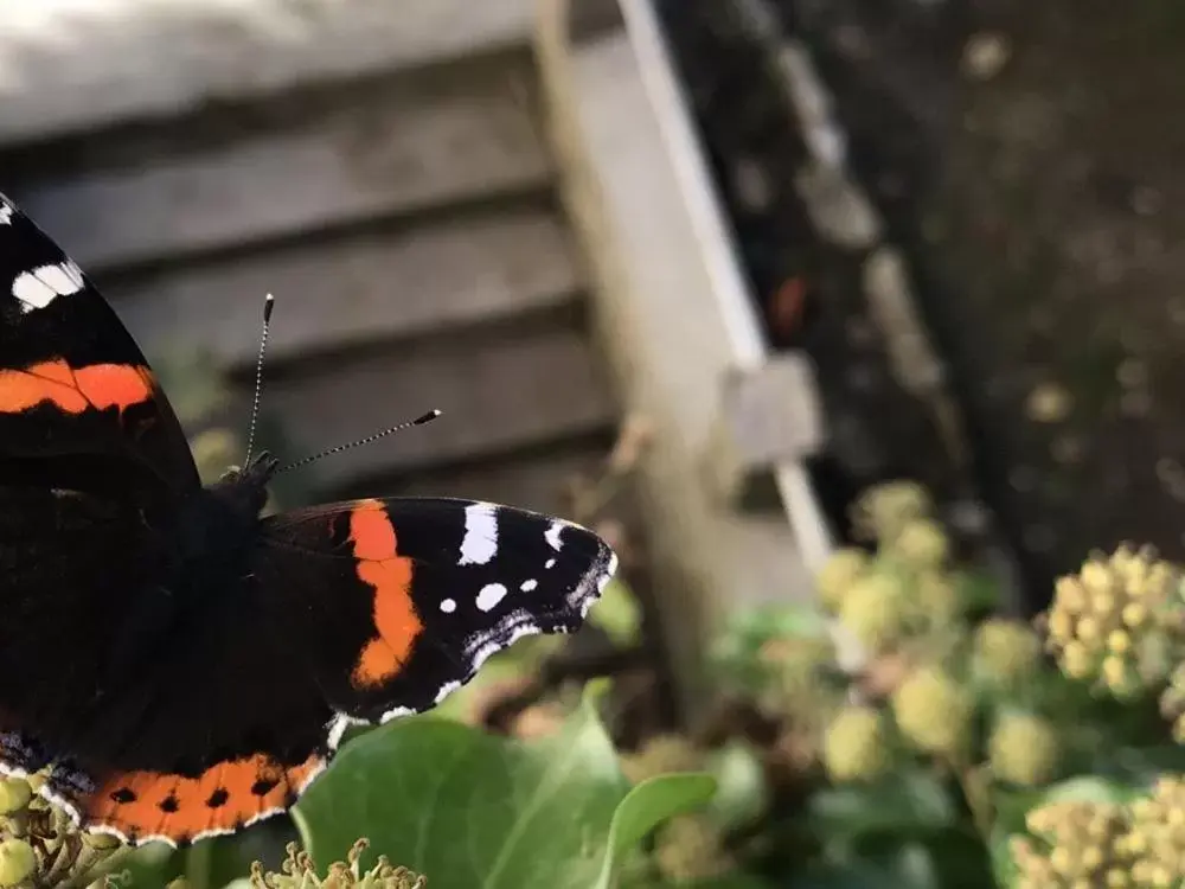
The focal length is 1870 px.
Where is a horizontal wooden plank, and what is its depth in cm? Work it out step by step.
Pixel: (305, 172)
Edges: (49, 229), (532, 125)
Size in pixels = √((532 - 49)² + (229 - 125)²) = 494 px
Physical size ≈ 48.0 cm
Depth = focal length × physical size / size in pixels = 1870 × 48.0 / 494 = 181.7 cm
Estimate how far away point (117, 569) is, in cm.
108.0
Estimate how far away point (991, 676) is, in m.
1.140
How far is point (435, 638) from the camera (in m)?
1.001
